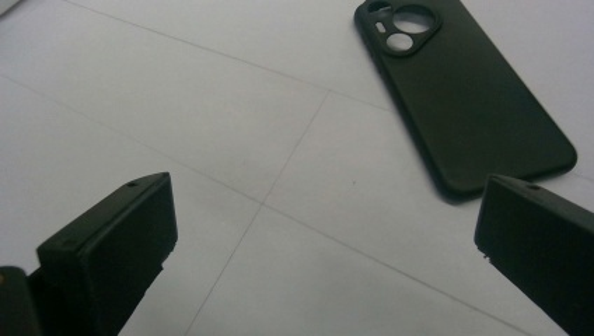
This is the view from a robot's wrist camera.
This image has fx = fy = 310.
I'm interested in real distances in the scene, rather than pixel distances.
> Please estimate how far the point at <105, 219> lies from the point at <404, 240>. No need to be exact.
0.14 meters.
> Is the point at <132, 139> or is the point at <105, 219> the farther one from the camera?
The point at <132, 139>.
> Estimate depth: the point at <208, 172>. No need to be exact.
0.20 meters.
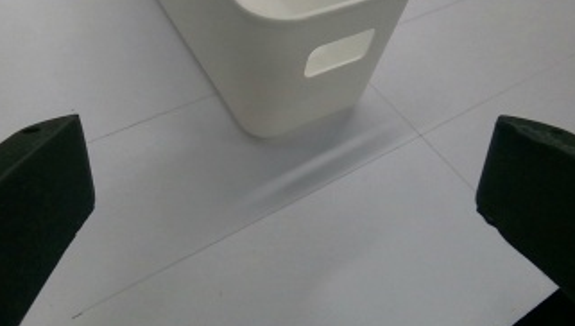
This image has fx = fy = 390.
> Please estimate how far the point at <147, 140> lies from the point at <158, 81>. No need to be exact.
0.05 meters.
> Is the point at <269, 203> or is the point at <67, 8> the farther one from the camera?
The point at <67, 8>.
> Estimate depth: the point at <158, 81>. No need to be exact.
0.26 meters.
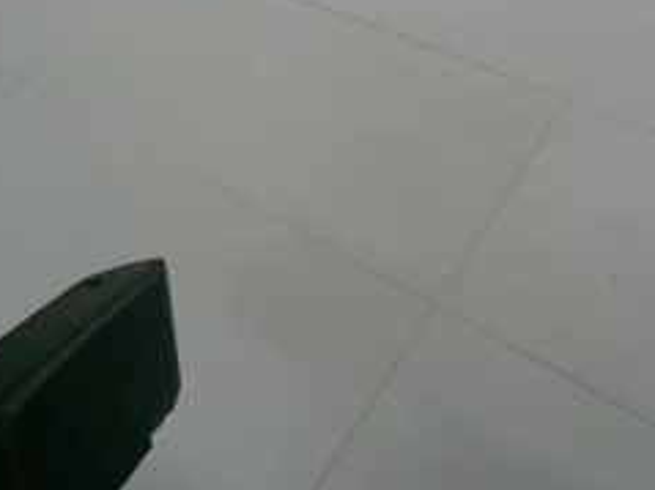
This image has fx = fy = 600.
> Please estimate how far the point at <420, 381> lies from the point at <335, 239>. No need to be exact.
0.06 meters.
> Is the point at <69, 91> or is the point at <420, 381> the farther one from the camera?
The point at <69, 91>.
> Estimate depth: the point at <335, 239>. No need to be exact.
0.20 meters.
